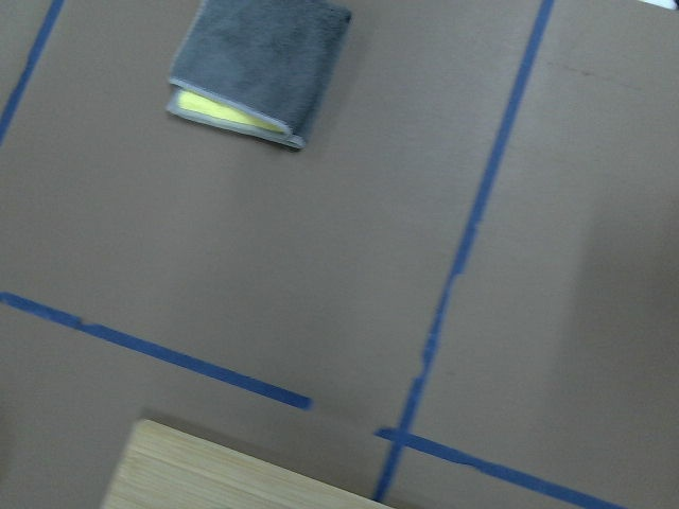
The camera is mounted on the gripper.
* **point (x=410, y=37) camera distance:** 0.42 metres
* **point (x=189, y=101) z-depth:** 0.40 metres
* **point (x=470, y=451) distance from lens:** 0.37 metres
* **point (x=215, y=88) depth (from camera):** 0.40 metres
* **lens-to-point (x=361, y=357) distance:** 0.38 metres
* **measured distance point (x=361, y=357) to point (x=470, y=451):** 0.11 metres
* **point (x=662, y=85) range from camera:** 0.40 metres
